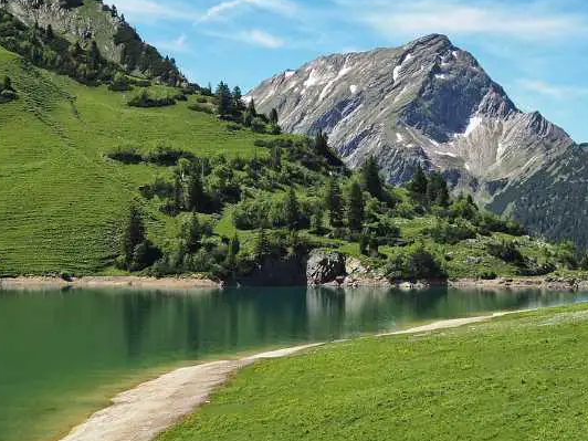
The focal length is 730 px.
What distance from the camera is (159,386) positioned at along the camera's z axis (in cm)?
6223

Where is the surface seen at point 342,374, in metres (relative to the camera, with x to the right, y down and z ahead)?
(3.49, 10.87, 52.30)

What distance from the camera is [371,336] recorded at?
80.1 m

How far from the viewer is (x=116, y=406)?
5542 centimetres

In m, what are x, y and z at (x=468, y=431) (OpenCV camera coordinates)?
(8.13, 9.82, 33.92)

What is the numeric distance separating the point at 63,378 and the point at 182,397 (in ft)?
54.5

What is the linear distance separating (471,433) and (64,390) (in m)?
39.1

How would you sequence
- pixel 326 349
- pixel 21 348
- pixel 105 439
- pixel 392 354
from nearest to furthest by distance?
pixel 105 439 → pixel 392 354 → pixel 326 349 → pixel 21 348

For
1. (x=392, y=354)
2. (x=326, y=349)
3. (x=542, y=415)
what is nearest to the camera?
(x=542, y=415)

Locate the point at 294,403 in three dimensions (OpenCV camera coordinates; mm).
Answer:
(131, 11191, 45549)

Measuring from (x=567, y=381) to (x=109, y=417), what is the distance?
30.4 metres

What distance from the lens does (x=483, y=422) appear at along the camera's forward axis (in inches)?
1359

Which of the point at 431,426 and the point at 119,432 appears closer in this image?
the point at 431,426

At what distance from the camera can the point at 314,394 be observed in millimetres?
47490

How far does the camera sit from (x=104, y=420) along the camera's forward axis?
5082cm

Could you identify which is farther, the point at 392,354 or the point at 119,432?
the point at 392,354

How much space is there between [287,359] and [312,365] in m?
6.71

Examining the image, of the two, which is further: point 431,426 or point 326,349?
point 326,349

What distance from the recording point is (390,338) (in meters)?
71.1

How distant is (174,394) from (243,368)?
974 centimetres

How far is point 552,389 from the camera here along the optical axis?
37.5m

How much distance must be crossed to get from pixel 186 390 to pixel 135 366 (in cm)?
1758

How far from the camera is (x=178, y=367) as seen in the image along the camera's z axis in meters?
73.6
